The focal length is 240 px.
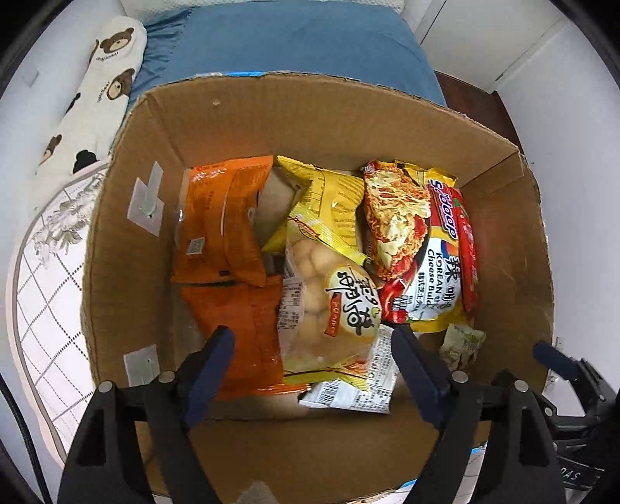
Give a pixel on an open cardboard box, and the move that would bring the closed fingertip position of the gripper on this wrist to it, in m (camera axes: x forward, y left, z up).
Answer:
[317, 116], offset (0.014, -0.005, 0.136)

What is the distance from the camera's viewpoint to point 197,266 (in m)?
0.161

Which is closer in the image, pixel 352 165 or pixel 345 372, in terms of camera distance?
pixel 345 372

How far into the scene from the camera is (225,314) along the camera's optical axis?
14.4 centimetres

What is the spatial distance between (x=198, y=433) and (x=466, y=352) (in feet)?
0.801

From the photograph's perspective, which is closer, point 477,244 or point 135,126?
point 135,126

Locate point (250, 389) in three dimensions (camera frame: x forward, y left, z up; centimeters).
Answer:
(14.4, 4.2, -8.9)

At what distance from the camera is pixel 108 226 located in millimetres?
95

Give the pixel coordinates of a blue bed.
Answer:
[294, 42]

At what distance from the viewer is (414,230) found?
6.94 inches

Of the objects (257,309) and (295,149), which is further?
(295,149)

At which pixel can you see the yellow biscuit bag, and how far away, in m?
[329,306], 0.133 m

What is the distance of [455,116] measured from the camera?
0.131 meters

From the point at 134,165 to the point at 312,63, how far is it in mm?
730

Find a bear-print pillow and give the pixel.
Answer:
(96, 97)

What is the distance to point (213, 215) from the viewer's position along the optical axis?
0.161 m

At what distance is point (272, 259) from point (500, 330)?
0.237 m

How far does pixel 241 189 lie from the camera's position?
0.169 m

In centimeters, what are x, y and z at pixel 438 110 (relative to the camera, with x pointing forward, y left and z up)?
(13.0, -9.3, 11.0)

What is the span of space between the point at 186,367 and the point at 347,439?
0.134 metres

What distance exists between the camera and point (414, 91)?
584 millimetres
